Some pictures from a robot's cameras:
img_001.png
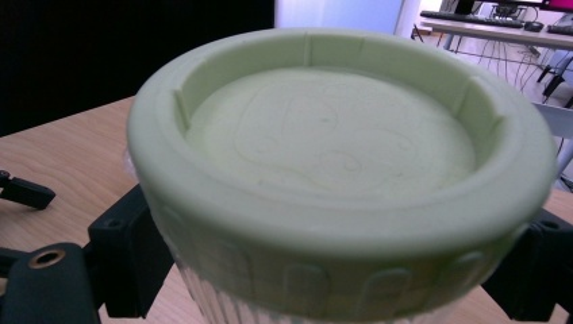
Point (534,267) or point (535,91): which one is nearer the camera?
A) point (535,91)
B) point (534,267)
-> B
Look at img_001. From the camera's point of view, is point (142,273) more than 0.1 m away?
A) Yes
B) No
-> B
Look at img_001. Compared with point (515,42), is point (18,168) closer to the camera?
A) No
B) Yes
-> B
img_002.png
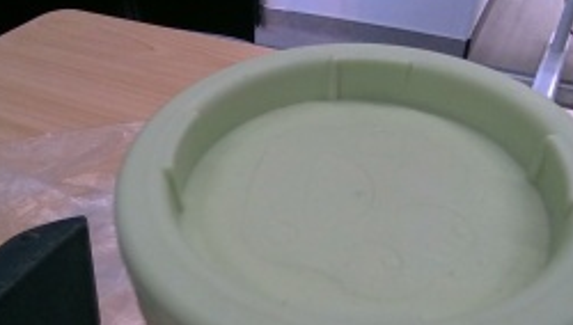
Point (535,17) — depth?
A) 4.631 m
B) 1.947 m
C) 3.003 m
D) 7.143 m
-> B
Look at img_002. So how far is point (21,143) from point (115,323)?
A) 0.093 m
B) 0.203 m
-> A
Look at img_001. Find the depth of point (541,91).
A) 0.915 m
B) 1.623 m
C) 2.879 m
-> C
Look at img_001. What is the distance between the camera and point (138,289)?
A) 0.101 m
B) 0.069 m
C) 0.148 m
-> B
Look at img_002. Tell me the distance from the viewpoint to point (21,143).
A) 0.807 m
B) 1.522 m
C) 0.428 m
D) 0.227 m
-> D
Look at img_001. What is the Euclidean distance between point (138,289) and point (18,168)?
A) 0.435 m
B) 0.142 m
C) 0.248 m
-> A
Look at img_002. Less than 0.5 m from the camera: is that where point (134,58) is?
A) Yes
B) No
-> A
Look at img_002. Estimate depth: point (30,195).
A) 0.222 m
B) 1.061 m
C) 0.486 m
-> A
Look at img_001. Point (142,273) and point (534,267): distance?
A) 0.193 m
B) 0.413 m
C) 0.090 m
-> C
